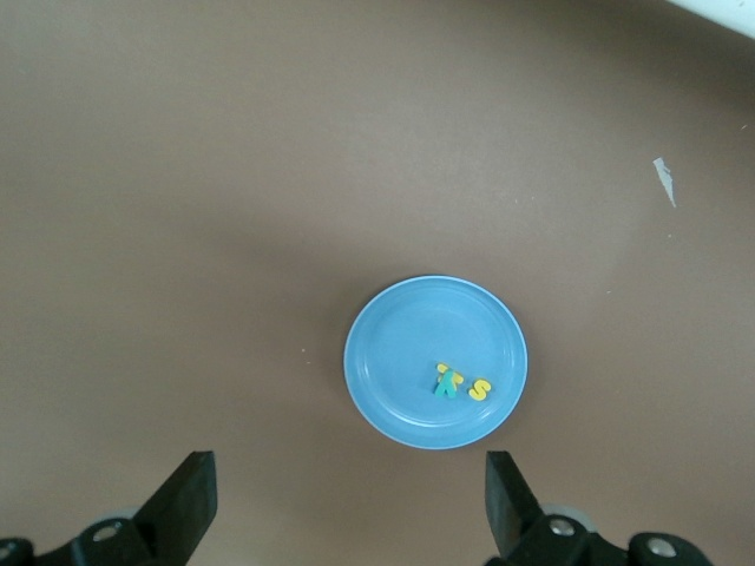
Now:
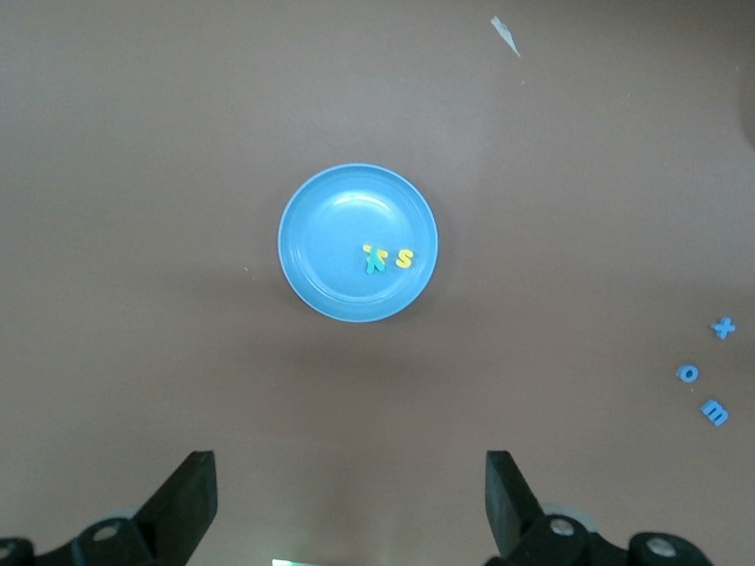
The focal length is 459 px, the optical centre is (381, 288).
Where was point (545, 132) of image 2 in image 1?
[678, 296]
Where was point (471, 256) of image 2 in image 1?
[553, 406]
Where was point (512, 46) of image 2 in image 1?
[670, 194]
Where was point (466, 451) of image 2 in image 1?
out of view
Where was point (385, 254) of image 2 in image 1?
[460, 379]
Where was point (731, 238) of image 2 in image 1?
out of view
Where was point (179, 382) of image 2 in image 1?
[197, 446]
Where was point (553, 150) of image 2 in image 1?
[681, 318]
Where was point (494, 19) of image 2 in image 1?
[658, 160]
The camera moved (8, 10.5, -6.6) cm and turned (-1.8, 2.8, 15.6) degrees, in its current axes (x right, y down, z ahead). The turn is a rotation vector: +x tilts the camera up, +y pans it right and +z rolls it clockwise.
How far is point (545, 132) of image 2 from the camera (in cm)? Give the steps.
Match in image 1: (678, 296)
Lens distortion: small
Without the rotation = (678, 296) rotated by (1.8, -2.8, -15.6) degrees = (638, 207)
Parallax in x = 638 − 545 = 93 px
Pixels from centre = 638 − 381 = 257 px
Depth = (focal length × move right − pixels from centre × move ahead) ÷ parallax = (459 × 8 − 257 × (-6.6)) ÷ 93 = (3672 − (-1696.2)) ÷ 93 = 5368.2 ÷ 93 = 57.7 cm
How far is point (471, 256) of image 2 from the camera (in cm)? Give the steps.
Match in image 1: (553, 406)
Lens distortion: small
Without the rotation = (553, 406) rotated by (1.8, -2.8, -15.6) degrees = (550, 343)
Parallax in y = 343 − 256 = 87 px
Pixels from centre = 343 − 288 = 55 px
Depth = (focal length × move down − pixels from centre × move ahead) ÷ parallax = (459 × 10.5 − 55 × (-6.6)) ÷ 87 = (4819.5 − (-363)) ÷ 87 = 5182.5 ÷ 87 = 59.6 cm
